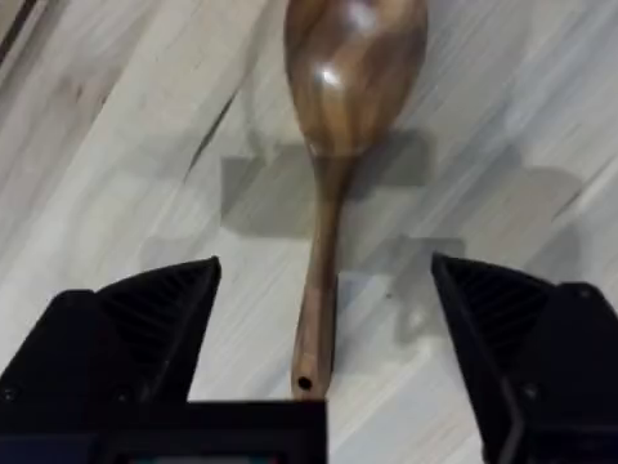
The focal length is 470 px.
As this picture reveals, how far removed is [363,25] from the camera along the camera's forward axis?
197mm

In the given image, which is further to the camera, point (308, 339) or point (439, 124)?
point (308, 339)

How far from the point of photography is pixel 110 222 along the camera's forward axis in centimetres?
28.5

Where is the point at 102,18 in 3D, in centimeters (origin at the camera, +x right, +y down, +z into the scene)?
(-11.0, -11.4, 25.2)

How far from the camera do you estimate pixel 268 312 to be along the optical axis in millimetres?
285

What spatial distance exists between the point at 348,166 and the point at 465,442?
18.7 cm

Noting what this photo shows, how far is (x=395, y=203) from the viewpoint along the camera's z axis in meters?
0.255

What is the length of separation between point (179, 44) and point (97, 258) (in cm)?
13.8

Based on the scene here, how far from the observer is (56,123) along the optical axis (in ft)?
0.894

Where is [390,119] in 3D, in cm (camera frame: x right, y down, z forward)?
(4.0, -5.5, 22.6)

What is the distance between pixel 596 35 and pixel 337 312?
0.634 feet

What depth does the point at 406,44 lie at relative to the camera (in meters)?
0.205

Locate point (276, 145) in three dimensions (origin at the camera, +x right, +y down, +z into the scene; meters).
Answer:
(-0.018, -0.047, 0.256)

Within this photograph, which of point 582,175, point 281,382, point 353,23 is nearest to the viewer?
point 353,23

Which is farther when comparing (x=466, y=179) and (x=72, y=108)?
(x=72, y=108)

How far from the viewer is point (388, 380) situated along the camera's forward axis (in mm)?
286

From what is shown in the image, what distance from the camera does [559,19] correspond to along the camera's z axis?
0.713 ft

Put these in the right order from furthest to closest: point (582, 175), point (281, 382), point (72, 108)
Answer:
point (281, 382), point (72, 108), point (582, 175)

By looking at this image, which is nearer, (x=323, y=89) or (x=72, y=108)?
(x=323, y=89)

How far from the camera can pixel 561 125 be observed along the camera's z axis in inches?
9.06

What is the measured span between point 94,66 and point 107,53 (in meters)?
0.011

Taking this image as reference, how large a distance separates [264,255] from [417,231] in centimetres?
8.8
